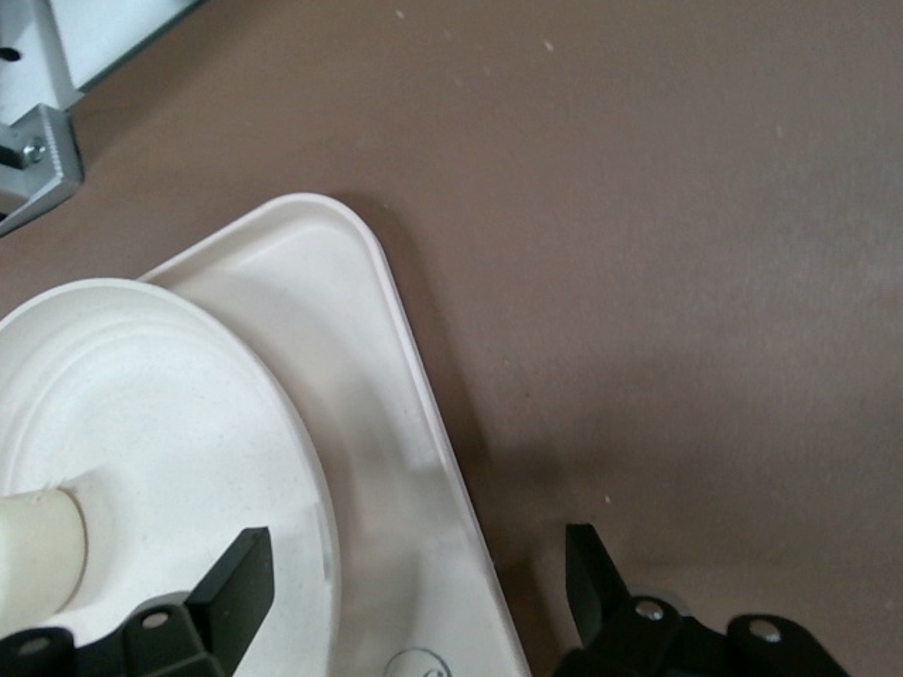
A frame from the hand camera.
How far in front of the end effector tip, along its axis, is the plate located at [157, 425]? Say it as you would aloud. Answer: five centimetres
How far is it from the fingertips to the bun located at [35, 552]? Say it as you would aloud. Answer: sixteen centimetres
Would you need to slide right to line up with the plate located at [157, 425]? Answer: no
